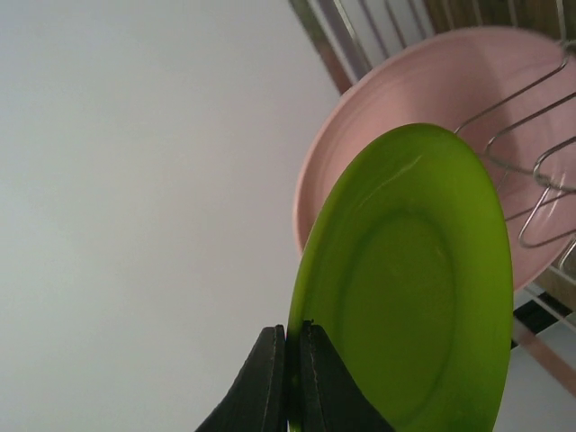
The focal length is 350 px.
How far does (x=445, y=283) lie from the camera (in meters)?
0.169

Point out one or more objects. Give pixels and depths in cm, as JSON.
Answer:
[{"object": "lime-green plate", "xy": [405, 288], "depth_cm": 15.2}, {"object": "pink plate", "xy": [405, 99], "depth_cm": 19.5}]

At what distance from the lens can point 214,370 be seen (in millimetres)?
425

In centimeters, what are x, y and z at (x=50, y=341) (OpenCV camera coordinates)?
(-24.9, 12.7, 36.0)

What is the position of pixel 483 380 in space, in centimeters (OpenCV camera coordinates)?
(9.3, 7.8, 16.8)

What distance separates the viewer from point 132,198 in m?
0.323

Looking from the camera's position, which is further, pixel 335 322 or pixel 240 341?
pixel 240 341

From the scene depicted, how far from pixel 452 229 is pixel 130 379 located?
0.396m

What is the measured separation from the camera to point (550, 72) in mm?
184

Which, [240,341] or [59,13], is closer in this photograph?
[59,13]

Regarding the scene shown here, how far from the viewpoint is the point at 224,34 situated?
0.287 metres

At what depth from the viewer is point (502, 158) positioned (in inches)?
8.69

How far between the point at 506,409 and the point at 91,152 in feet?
1.814

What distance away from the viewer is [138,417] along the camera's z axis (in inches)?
16.94

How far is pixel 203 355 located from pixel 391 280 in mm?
331

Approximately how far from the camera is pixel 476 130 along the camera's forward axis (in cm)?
21.0

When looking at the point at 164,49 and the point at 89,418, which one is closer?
the point at 164,49

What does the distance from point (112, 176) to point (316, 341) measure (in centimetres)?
29.1
